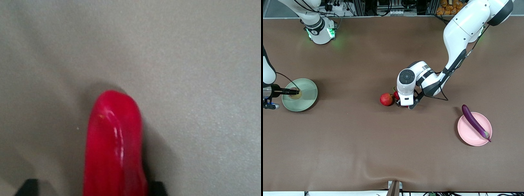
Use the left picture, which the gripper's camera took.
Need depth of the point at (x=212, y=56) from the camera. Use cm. Around 13.7 centimetres
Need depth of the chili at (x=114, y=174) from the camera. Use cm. Around 12.0 centimetres
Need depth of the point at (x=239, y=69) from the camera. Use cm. Around 13.8 centimetres
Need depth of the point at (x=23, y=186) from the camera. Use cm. Around 13.7 centimetres
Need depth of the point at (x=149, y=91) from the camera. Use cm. Around 13.9 centimetres
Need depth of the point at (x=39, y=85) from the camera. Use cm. Around 13.7 centimetres
